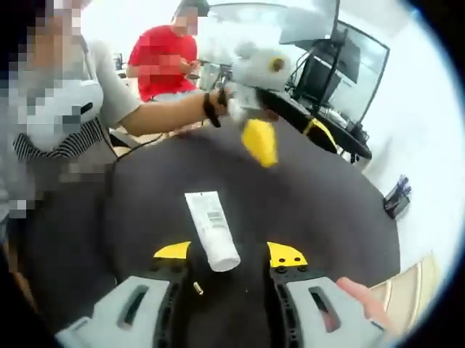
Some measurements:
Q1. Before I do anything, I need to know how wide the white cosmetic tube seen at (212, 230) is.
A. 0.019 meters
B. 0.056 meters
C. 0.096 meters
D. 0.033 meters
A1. D

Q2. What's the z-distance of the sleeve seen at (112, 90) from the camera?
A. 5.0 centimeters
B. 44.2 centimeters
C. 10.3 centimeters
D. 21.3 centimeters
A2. D

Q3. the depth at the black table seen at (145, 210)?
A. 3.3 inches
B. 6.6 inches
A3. B

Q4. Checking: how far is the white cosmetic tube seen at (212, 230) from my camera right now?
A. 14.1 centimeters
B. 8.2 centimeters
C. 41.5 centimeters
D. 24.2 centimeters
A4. A

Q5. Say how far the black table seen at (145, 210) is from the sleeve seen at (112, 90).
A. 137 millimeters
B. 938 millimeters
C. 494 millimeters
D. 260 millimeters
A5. D

